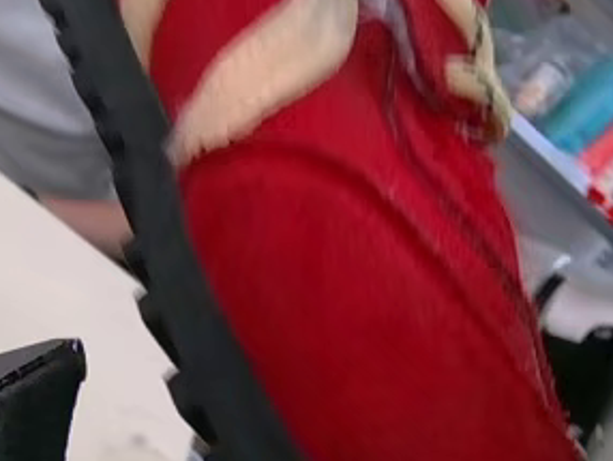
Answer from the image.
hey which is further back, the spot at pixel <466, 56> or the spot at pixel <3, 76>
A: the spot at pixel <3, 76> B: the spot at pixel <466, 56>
A
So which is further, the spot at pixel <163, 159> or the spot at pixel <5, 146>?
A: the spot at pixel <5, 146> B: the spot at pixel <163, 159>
A
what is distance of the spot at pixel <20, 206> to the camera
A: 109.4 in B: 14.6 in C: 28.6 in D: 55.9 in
C
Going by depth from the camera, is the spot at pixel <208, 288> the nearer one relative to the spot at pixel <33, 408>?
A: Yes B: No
B
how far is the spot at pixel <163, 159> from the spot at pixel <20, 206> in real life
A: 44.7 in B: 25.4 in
B
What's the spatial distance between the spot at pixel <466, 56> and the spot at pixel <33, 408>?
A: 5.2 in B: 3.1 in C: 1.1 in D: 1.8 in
B
